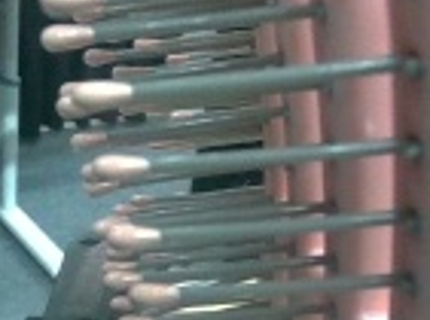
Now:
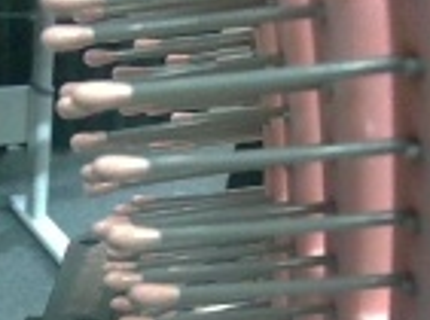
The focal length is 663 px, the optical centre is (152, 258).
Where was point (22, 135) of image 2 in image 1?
out of view
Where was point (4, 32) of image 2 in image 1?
out of view
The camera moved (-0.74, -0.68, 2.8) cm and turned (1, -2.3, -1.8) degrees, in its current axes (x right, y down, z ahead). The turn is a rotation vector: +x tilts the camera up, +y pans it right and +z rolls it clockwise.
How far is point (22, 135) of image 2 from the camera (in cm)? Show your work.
Same point in image 1: out of view, so can't triangulate
Depth ≈ 170.8 cm
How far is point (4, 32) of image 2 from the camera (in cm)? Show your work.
Same point in image 1: out of view, so can't triangulate
Depth ≈ 175.1 cm
